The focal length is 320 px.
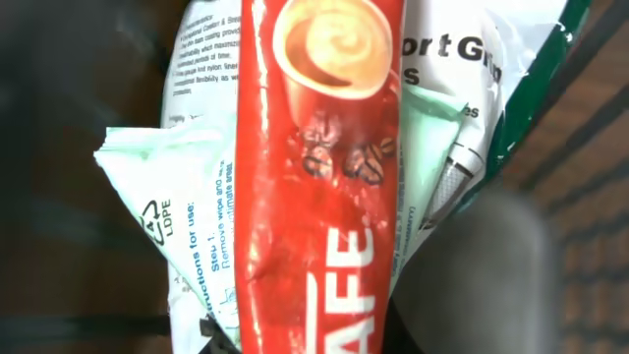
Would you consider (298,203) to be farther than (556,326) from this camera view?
No

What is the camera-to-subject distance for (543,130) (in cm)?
20.8

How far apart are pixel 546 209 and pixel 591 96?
0.379 ft

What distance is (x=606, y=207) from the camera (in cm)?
21.0

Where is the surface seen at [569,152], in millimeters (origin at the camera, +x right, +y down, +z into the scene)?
(171, -17, 212)

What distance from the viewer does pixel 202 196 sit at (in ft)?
0.233

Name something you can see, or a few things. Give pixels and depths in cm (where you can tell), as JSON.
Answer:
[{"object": "red coffee sachet", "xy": [314, 198], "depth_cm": 6.2}, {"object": "crinkled pale green packet", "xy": [168, 216], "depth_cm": 7.5}, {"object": "white-and-green pouch", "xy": [491, 69]}]

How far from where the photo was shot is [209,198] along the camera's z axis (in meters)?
0.070

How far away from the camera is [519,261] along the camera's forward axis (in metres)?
0.263

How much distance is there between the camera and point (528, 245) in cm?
26.7

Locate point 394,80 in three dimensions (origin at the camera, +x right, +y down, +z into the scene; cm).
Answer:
(1.7, -2.1, 6.7)

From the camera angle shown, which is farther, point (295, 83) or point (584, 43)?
point (584, 43)

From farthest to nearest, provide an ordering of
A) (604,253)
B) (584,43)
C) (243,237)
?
(604,253) → (584,43) → (243,237)

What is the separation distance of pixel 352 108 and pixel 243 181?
2.6 cm

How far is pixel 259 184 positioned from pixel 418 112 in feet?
0.140

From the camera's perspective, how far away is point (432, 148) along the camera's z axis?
0.077m

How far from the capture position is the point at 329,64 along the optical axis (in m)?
0.063
